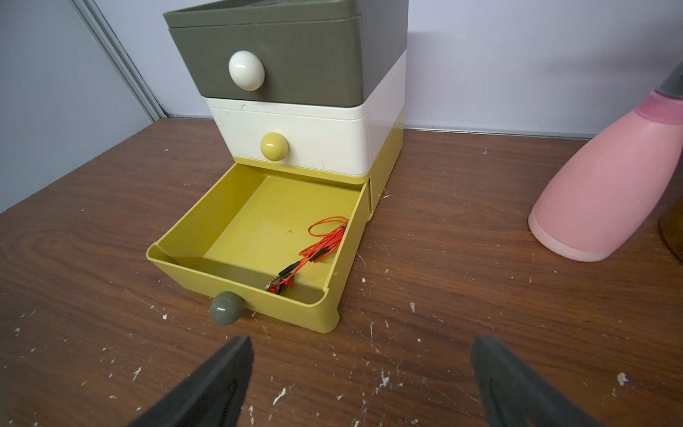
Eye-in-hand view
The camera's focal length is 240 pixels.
What's the camera's distance to the yellow knob seen at (274,143)?
10.2 inches
Horizontal alignment with the yellow knob seen at (274,143) requires moving which way, left or right?
Left
From the jaws, how far left or right is the drawer seen at (240,235)?
Left 6.2 inches
How much distance separates the camera from the grey knob seen at (226,307)?
8.7 inches
Estimate the left/right move needed to align the gripper with the grey knob seen at (226,307).
Left 4.7 inches
